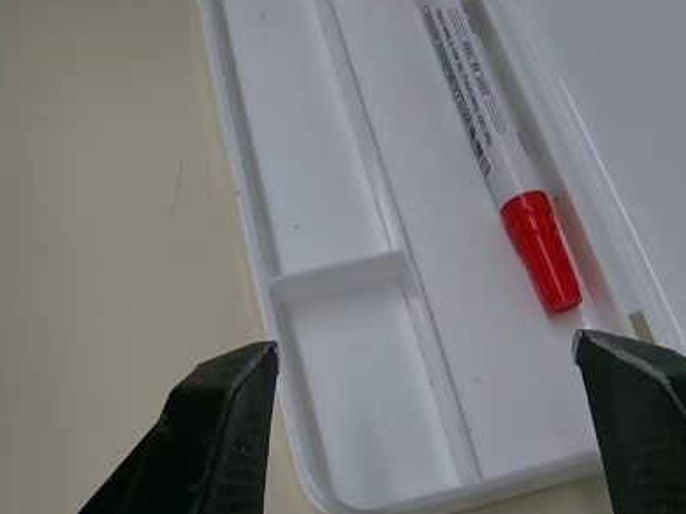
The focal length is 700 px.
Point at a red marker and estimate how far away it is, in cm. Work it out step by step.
Location: (484, 131)
Edges: (471, 144), (515, 125)
Size in pixels = sqrt((515 - 471)**2 + (144 - 125)**2) = 48 px
Actual size ~ 1.3 cm
Depth = focal length * actual size / size in pixels = 700 * 1.3 / 48 = 19.0 cm
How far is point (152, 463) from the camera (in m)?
0.070
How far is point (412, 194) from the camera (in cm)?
19.6
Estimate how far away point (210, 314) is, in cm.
18.4
